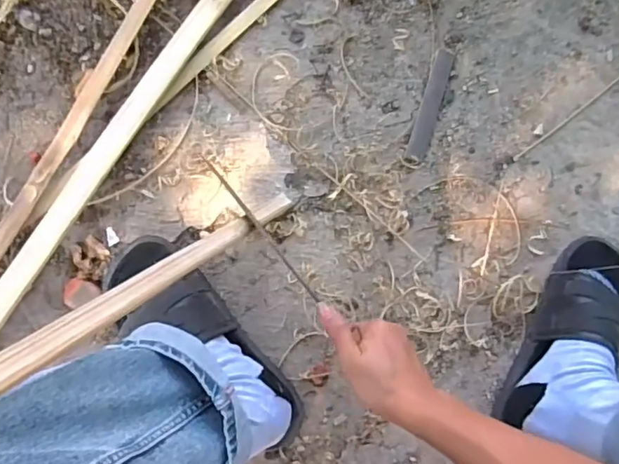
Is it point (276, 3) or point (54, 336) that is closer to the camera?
point (54, 336)

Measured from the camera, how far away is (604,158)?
695 millimetres

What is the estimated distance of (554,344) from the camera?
615 millimetres

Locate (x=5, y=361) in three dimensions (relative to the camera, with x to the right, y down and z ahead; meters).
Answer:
(-0.164, 0.070, 0.303)

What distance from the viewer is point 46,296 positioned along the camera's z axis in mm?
654

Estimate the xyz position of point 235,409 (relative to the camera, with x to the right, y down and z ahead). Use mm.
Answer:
(-66, 160, 495)

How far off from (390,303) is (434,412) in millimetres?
208

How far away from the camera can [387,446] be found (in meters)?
0.653

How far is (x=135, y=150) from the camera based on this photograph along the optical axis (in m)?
0.669

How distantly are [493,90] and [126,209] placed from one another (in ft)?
1.594

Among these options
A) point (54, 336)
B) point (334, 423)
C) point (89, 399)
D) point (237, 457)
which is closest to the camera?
point (54, 336)

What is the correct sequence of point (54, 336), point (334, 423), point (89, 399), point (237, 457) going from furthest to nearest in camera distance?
point (334, 423) > point (237, 457) > point (89, 399) > point (54, 336)

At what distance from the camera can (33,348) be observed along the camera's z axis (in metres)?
0.318

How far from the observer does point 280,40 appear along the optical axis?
2.274 ft

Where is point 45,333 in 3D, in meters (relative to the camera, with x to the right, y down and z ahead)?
(-0.156, 0.060, 0.331)

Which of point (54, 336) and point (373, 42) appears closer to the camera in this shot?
point (54, 336)

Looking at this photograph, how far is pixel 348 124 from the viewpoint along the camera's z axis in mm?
690

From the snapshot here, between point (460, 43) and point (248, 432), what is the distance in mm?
535

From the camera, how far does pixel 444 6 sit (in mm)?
703

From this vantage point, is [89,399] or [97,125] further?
[97,125]

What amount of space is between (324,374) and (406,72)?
394 mm

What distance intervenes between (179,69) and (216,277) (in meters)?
0.254

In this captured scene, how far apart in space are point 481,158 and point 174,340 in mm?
438
